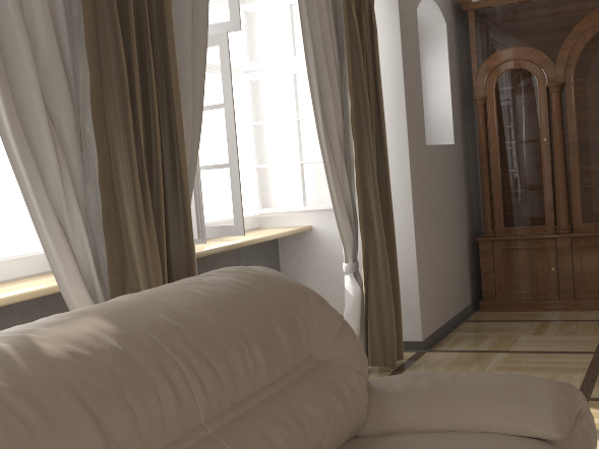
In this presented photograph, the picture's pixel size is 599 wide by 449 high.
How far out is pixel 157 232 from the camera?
3005mm

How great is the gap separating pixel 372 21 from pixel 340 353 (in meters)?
3.22

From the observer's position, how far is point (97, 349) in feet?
5.32

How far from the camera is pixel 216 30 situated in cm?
416

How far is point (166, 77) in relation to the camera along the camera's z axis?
3038 mm

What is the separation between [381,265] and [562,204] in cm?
213

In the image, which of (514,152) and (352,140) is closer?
(352,140)

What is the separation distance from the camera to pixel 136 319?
182cm

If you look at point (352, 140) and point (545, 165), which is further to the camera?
point (545, 165)

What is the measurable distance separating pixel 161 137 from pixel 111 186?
0.37m

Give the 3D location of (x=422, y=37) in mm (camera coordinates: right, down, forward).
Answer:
(879, -1347, 6583)

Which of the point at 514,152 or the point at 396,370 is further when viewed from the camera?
the point at 514,152

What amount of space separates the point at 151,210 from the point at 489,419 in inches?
48.1

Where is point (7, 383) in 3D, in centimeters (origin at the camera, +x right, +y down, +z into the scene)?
(-46, 25, 139)

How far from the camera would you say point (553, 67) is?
6.48 m

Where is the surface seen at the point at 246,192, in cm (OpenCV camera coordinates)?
(-34, -20, 576)

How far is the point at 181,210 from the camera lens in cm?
305

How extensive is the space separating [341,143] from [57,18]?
2.45 meters

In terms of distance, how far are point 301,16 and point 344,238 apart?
122 cm

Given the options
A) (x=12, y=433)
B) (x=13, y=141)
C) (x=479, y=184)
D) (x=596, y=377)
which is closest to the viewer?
(x=12, y=433)

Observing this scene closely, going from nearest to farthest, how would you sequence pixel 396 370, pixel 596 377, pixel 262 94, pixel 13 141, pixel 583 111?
1. pixel 13 141
2. pixel 596 377
3. pixel 396 370
4. pixel 262 94
5. pixel 583 111

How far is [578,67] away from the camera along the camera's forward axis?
6427 millimetres

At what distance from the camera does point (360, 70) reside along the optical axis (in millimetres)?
4885
